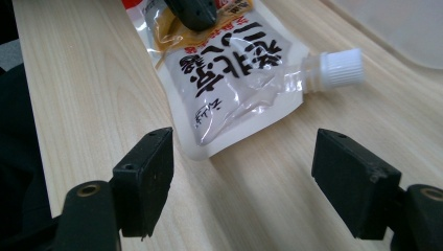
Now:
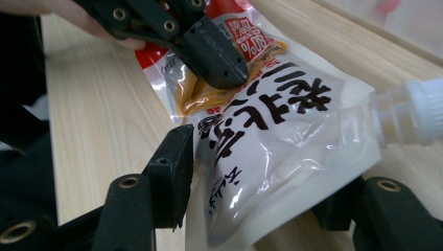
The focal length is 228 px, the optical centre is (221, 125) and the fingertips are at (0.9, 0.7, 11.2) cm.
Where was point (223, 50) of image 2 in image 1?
out of view
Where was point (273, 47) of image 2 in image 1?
[242, 3]
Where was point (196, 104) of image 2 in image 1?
[173, 41]
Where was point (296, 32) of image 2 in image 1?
out of view
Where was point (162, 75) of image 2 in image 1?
[143, 16]
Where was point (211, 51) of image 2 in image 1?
out of view
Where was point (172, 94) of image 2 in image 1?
[152, 32]
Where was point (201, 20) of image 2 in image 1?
out of view
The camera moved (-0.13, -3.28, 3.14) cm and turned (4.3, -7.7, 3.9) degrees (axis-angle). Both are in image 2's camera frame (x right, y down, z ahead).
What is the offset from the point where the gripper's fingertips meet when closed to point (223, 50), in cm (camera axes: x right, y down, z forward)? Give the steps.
Match in image 1: out of view, so can't triangulate
Depth ≈ 12.0 cm
Right of the camera = (x - centre x) × depth / focal length = (223 - 221) × 12.0 / 228 = 0.1 cm
Down from the camera = (y - centre y) × depth / focal length = (50 - 125) × 12.0 / 228 = -3.9 cm
Offset = (right, down, depth) - fingertips = (0.1, -3.9, 12.0) - (0.9, 0.7, 11.2) = (-0.8, -4.6, 0.8) cm
Is that point where the fingertips would close? no
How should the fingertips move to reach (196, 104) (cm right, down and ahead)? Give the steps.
Match in image 1: (173, 41)
Lens distortion: small
Corrected for the turn = (173, 41) rotated by (-4.3, 7.7, -3.9) degrees = (200, 64)
Parallax in y = 64 - 104 = -40 px
Pixels from centre = 64 - 125 = -61 px
Depth = (focal length × move down - pixels from centre × move ahead) / parallax = (228 × (-3.28) - (-61) × 3.14) / (-40) = (-747.84 - (-191.54)) / (-40) = -556.3 / (-40) = 13.9 cm
Right of the camera = (x - centre x) × depth / focal length = (196 - 221) × 13.9 / 228 = -1.5 cm
Down from the camera = (y - centre y) × depth / focal length = (104 - 125) × 13.9 / 228 = -1.3 cm
Offset = (right, down, depth) - fingertips = (-1.5, -1.3, 13.9) - (0.9, 0.7, 11.2) = (-2.4, -2.0, 2.7) cm
Is that point where the fingertips would close? no
